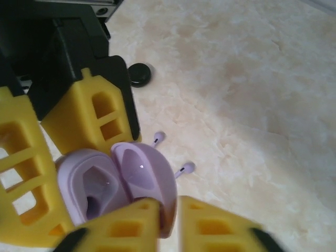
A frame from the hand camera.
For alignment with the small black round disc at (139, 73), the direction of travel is left.
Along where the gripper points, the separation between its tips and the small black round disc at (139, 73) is 0.314 m.
